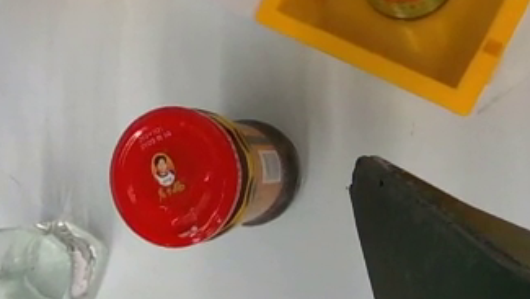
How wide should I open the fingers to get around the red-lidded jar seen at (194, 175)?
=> I'd say 5.8 centimetres.
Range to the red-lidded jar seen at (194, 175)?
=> 29.1 centimetres from the camera.
